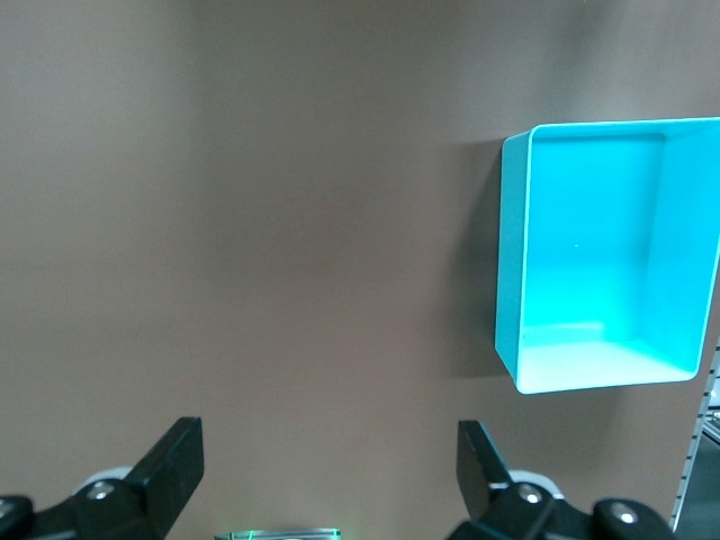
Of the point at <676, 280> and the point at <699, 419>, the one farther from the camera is the point at <699, 419>.
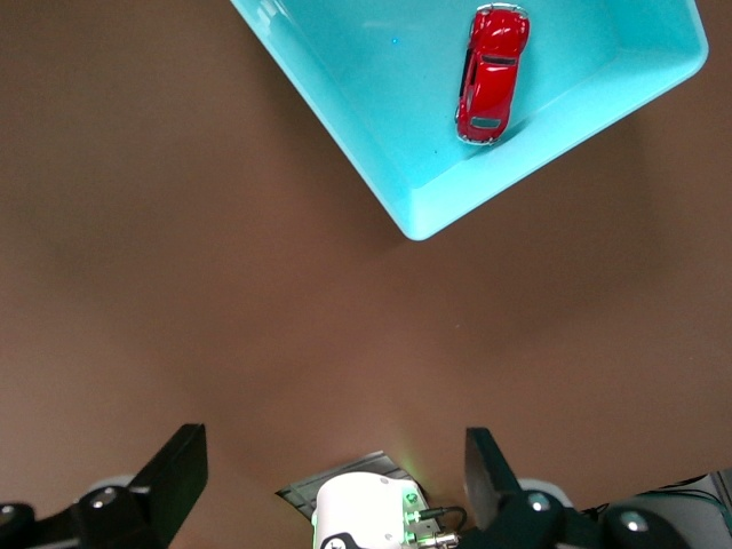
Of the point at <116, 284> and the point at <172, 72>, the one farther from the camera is the point at <116, 284>.
